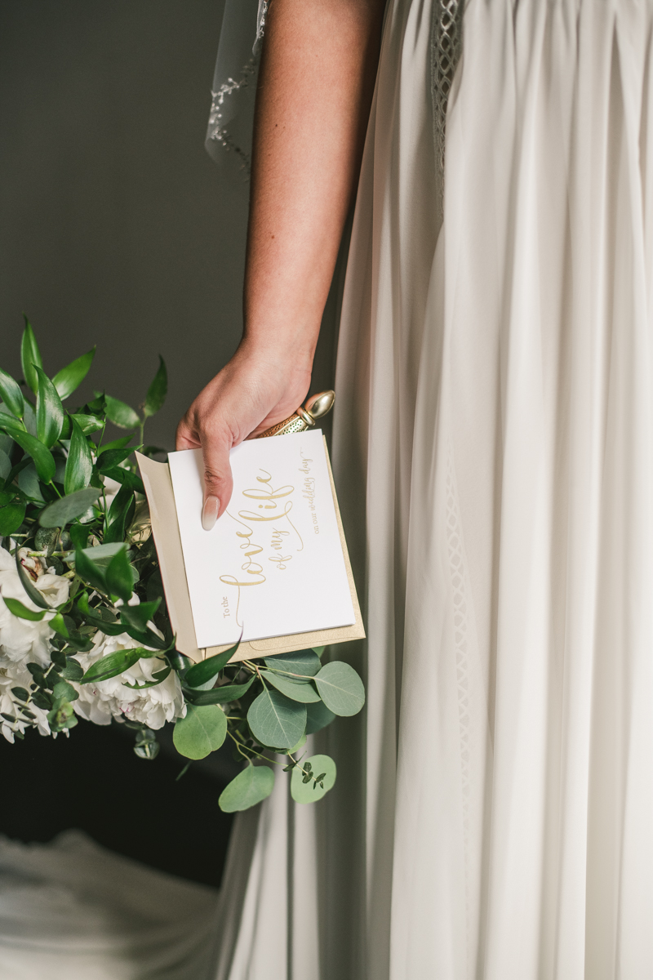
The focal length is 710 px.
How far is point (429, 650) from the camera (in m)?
0.509
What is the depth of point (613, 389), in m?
0.490
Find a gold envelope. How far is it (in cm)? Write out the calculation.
Location: (179, 582)
Opposite edges: (136, 456), (326, 645)
Apparent span = sqrt((326 - 136)^2 + (645 - 456)^2) = 268 px
True span ≈ 18.8 cm
Depth = focal length * true span / apparent span = 710 * 18.8 / 268 = 49.8 cm
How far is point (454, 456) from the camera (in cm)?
51.9
